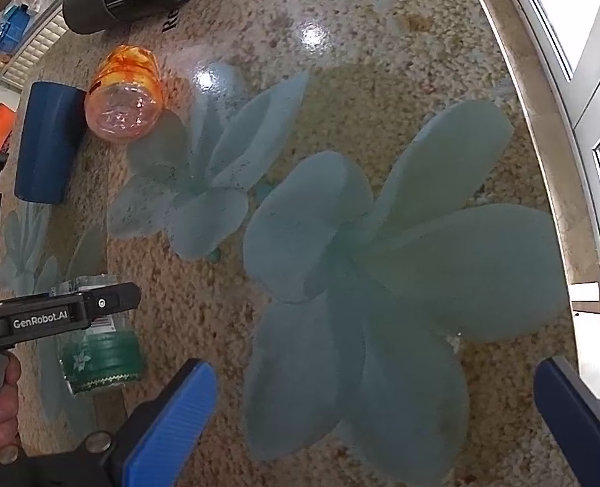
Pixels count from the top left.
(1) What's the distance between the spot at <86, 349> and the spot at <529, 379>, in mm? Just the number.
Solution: 262
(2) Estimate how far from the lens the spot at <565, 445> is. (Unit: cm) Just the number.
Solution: 7.1
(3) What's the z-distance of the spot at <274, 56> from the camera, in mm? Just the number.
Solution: 252
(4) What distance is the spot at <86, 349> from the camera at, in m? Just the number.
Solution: 0.213
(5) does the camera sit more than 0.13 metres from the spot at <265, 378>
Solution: yes
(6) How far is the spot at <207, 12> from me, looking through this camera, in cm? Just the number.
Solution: 29.5
